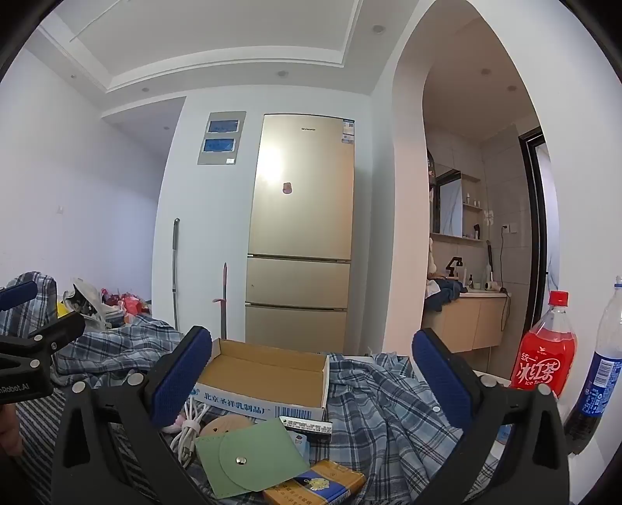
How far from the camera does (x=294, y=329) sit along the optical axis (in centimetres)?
118.8

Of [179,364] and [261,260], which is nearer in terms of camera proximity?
[179,364]

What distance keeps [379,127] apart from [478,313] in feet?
4.989

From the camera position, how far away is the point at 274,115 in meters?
1.185

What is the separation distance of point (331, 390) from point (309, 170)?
1.073 metres

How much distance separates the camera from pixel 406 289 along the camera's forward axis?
1300mm

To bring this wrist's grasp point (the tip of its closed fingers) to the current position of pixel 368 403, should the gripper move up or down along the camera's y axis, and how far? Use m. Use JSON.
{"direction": "down", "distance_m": 0.193}

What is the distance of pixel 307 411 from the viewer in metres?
0.271

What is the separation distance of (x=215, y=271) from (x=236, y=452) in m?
1.642

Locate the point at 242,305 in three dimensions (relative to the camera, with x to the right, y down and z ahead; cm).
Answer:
(-49.4, 34.1, 168.4)

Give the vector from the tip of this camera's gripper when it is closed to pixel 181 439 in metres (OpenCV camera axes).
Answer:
(-0.138, 0.155, 0.043)

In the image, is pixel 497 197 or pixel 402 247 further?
pixel 497 197

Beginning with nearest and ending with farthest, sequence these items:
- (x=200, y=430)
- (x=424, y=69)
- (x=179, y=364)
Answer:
(x=179, y=364)
(x=200, y=430)
(x=424, y=69)

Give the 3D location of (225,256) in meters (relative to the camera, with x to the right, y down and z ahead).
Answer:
(-0.620, -0.024, 1.681)

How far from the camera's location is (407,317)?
130.1 cm

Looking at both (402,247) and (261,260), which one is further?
(402,247)

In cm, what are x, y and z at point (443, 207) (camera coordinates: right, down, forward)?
(118.0, -46.0, 183.7)

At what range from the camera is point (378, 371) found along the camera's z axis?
37.5 cm

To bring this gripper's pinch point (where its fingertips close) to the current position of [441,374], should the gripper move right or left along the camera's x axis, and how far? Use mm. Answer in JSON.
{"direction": "right", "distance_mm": 51}

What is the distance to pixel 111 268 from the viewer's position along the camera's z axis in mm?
2353

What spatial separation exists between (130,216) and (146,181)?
0.606m

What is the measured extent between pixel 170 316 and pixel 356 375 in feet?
5.748

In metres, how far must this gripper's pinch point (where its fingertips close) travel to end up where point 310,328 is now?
1.107

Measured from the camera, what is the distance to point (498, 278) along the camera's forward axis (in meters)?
1.599

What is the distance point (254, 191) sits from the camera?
1183 mm

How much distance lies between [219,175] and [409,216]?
4.571 ft

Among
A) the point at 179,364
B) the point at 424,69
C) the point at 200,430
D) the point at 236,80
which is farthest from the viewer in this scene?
the point at 236,80
